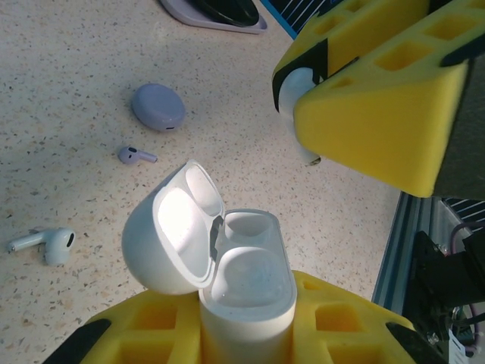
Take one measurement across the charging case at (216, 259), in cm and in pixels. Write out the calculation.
Real span ≈ 4.3 cm
Edges: (153, 191), (289, 337)
Span in pixels = √((289 - 153)² + (337 - 191)²) = 200 px
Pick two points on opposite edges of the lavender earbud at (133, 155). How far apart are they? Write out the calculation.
Real span ≈ 3.0 cm
Edges: (118, 155), (154, 155)
Span in pixels = 154 - 118 = 36 px
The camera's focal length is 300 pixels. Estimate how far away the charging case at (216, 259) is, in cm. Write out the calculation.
Distance from the camera = focal length · real span / span in pixels = 300 · 4.3 / 200 = 6.5 cm
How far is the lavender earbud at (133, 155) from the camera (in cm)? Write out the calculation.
Distance from the camera = focal length · real span / span in pixels = 300 · 3.0 / 36 = 25.0 cm
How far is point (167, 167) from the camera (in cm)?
26.2
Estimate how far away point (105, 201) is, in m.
0.215
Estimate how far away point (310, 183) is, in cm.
38.0
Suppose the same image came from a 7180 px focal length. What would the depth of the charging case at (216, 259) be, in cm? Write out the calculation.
Distance from the camera = focal length · real span / span in pixels = 7180 · 4.3 / 200 = 154.4 cm
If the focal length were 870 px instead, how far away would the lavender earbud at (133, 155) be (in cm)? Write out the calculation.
Distance from the camera = focal length · real span / span in pixels = 870 · 3.0 / 36 = 72.5 cm
